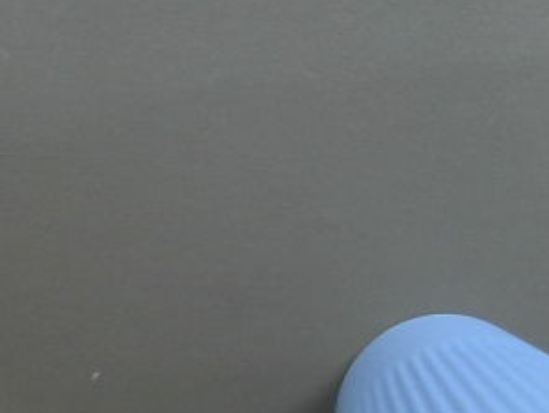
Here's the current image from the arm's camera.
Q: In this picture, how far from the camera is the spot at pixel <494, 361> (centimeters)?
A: 19.3 centimeters
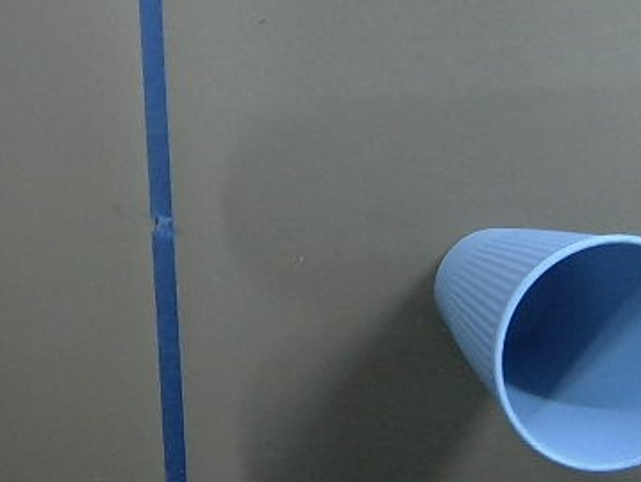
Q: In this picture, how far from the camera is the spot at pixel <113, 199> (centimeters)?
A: 36.4 centimeters
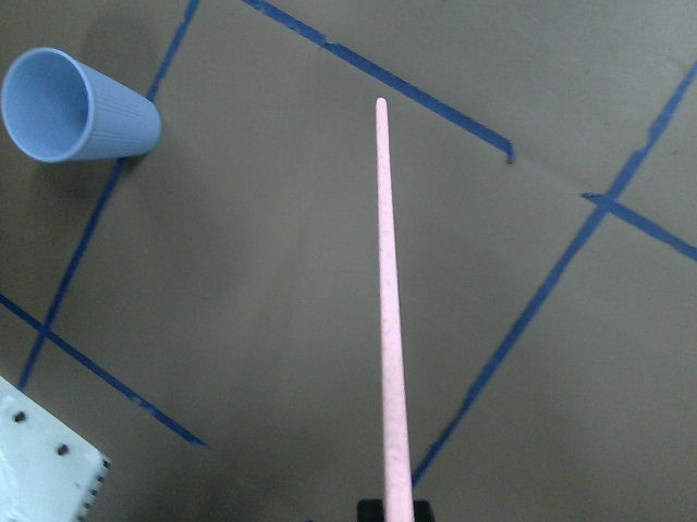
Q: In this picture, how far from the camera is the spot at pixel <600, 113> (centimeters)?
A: 39.1 centimeters
